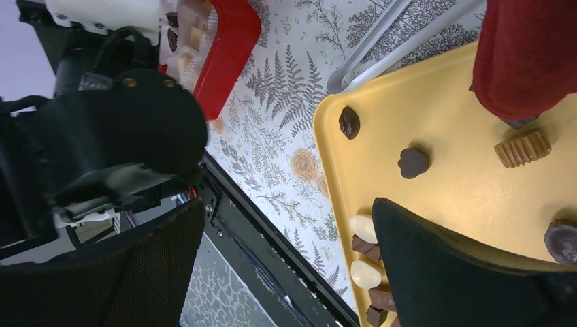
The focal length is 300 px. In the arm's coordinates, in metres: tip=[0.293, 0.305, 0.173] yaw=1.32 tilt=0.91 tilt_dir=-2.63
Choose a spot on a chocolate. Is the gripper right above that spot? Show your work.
Chocolate: pixel (349, 122)
Spot straight below the gripper: (404, 153)
Gap right in the image ≈ -0.058 m
Gap up in the image ≈ 0.022 m
Image right, in the arm's axes = (cos(yaw), sin(yaw)) = (cos(1.32), sin(1.32)) = (0.248, 0.969)
Image up, in the arm's axes = (-sin(yaw), cos(yaw)) = (-0.969, 0.248)
Move = gap right · image right + gap up · image up = -0.058 · (0.248, 0.969) + 0.022 · (-0.969, 0.248) = (-0.036, -0.051) m
Target = tip + move = (0.293, 0.305) + (-0.036, -0.051) = (0.257, 0.254) m
Distance to move = √((-0.036)² + (-0.051)²) = 0.062 m
Lined up (within 0.02 m)? 0.062 ≥ 0.02, so no
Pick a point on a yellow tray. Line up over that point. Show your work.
Yellow tray: pixel (495, 202)
Spot straight below the gripper: (404, 153)
Gap right in the image ≈ 0.070 m
Gap up in the image ≈ -0.033 m
Image right, in the arm's axes = (cos(yaw), sin(yaw)) = (cos(1.32), sin(1.32)) = (0.248, 0.969)
Image up, in the arm's axes = (-sin(yaw), cos(yaw)) = (-0.969, 0.248)
Move = gap right · image right + gap up · image up = 0.070 · (0.248, 0.969) + (-0.033) · (-0.969, 0.248) = (0.049, 0.060) m
Target = tip + move = (0.293, 0.305) + (0.049, 0.060) = (0.342, 0.365) m
Distance to move = √(0.049² + 0.060²) = 0.077 m
Lined up already (within 0.02 m)? 0.077 ≥ 0.02, so no
